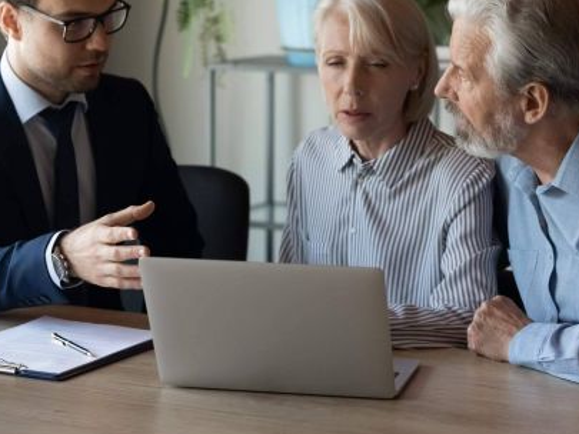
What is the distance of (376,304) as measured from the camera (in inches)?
80.9

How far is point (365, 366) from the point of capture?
2103 mm

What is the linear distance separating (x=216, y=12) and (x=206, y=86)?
33 cm

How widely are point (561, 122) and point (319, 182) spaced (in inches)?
26.1

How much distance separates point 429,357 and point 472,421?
324 millimetres

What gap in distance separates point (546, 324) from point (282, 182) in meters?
3.03

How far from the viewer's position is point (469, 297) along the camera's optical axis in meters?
2.56

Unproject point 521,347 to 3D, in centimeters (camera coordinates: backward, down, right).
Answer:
(-225, 20, 35)

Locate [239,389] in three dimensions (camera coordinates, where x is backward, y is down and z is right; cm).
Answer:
(-217, 25, -7)

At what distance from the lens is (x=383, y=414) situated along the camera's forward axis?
6.76 feet

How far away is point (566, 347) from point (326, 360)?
36 cm

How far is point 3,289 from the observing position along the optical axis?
8.25 feet

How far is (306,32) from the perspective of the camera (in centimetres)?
471

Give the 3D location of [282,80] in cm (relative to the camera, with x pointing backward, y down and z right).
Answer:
(-518, -48, -3)

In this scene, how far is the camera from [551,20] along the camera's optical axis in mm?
2276

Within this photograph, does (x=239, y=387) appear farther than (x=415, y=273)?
No

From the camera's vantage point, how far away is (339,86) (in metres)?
2.79

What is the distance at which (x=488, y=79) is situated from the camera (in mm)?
2370

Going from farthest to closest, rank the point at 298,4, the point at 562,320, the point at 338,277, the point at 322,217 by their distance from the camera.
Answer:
the point at 298,4, the point at 322,217, the point at 562,320, the point at 338,277

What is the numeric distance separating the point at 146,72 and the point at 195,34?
0.37 meters

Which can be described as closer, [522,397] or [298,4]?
[522,397]

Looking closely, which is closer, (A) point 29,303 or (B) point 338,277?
(B) point 338,277

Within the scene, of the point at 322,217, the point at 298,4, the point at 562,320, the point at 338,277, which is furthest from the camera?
the point at 298,4
